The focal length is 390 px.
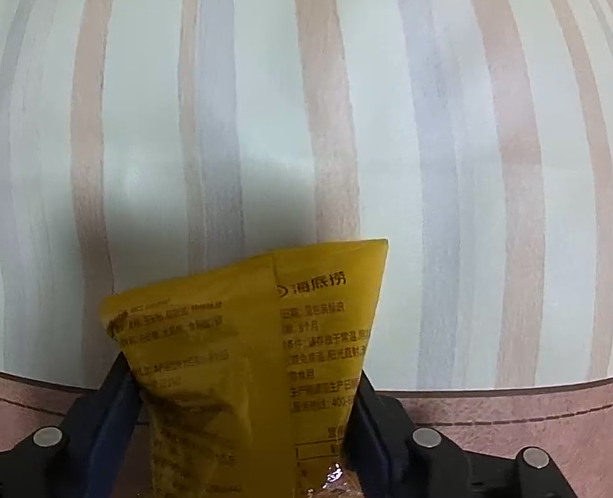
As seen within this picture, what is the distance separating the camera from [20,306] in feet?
0.371

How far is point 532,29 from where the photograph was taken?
0.099 meters

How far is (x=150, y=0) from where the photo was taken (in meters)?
0.099

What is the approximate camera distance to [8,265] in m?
0.111

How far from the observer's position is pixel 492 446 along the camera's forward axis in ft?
0.356
